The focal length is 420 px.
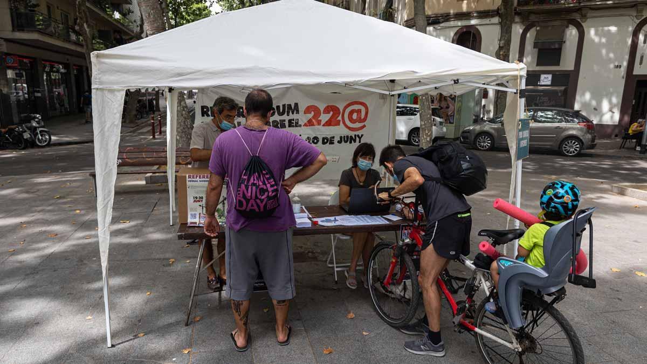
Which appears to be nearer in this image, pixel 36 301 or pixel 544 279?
pixel 544 279

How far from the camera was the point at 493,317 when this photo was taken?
312 cm

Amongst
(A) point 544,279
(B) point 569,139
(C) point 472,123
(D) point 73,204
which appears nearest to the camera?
(A) point 544,279

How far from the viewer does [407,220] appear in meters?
3.93

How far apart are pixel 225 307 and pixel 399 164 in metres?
2.07

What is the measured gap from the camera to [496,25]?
766 inches

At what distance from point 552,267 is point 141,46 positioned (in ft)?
10.9

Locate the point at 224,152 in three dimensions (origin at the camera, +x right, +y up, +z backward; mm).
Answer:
(-678, 203, -2912)

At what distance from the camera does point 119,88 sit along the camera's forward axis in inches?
123

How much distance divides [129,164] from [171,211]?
2575 millimetres

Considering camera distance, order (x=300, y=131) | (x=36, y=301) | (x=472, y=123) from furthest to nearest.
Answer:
(x=472, y=123) > (x=300, y=131) > (x=36, y=301)

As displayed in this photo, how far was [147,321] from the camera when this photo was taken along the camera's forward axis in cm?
363

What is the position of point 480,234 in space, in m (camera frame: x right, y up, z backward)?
(1.15, -0.38, -3.12)

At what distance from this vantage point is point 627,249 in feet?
18.0

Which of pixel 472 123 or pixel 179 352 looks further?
pixel 472 123

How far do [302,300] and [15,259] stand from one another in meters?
3.46

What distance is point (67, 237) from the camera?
5.64 metres

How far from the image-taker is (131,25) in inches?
1480

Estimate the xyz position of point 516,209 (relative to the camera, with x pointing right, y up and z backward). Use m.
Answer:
(1.31, -0.19, -2.87)

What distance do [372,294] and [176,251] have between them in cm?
268

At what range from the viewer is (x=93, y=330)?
11.4 feet

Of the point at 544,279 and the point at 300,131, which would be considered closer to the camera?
the point at 544,279

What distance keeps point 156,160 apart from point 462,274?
6007 millimetres
